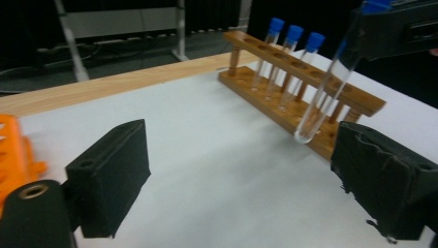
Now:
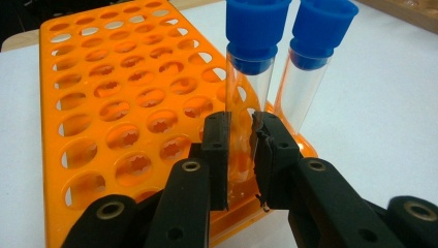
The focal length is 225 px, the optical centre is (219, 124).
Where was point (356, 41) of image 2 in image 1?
[230, 151]
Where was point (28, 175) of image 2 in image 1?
out of view
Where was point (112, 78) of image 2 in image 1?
out of view
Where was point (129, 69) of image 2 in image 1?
out of view
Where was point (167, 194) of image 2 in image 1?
on the gripper
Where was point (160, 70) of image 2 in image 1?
out of view
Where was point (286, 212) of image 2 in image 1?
out of view
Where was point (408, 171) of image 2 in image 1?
out of view
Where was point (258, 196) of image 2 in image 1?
on the gripper
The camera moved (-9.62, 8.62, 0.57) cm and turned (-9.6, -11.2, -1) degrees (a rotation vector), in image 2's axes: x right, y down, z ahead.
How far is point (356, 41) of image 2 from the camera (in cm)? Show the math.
Same point in image 1: (230, 151)
Lens distortion: small
Corrected for the turn = (230, 151) rotated by (9.6, 11.2, 1) degrees = (275, 114)
Parallax in x = 275 - 356 = -81 px
Pixels from centre = 275 - 219 = 56 px
Depth = (focal length · move right - pixels from centre · move ahead) / parallax = (225 · (-9.62) - 56 · 0.57) / (-81) = (-2164.5 - 31.92) / (-81) = -2196.42 / (-81) = 27.1 cm
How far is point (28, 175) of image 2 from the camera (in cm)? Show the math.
Same point in image 1: out of view, so can't triangulate
Depth by eye ≈ 16.2 cm
